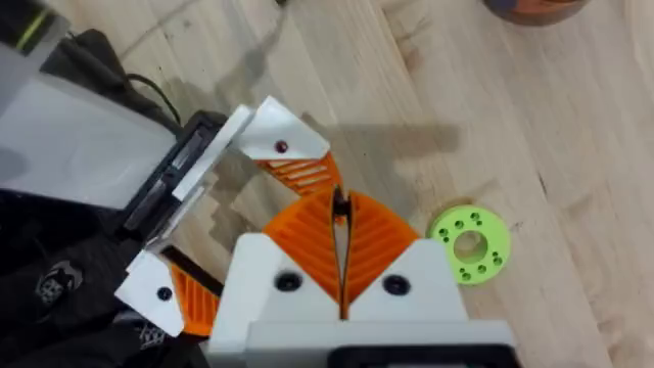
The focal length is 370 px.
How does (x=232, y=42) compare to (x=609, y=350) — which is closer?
(x=232, y=42)

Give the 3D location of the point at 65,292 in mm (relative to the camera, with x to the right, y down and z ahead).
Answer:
(-1007, 433, 1414)

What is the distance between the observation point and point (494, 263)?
1.367 ft

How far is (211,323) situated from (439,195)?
275 mm

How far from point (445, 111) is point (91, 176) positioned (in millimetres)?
338

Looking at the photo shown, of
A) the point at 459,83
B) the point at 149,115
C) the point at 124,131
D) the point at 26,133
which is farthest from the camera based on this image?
the point at 459,83

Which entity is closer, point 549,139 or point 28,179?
point 28,179

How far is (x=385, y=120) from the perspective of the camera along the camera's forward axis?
414 millimetres

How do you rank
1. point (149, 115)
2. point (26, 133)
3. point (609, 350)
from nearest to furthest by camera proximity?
point (26, 133), point (149, 115), point (609, 350)

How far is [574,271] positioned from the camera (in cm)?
43.2

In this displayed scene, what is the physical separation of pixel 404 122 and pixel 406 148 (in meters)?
0.030

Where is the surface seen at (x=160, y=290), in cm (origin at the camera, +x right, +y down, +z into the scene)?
(-11.6, 7.6, 25.5)

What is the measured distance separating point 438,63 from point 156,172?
0.309 meters

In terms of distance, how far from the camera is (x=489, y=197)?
0.422 m

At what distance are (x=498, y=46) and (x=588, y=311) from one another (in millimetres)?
324

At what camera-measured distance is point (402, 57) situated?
0.405m

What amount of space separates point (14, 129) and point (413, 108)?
13.51 inches

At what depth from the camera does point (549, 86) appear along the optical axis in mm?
404

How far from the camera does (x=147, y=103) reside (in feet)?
0.805

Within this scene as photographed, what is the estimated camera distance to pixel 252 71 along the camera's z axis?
41.1 cm

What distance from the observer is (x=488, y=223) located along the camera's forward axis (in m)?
0.406

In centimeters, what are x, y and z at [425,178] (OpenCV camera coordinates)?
(10.6, -0.1, 42.1)
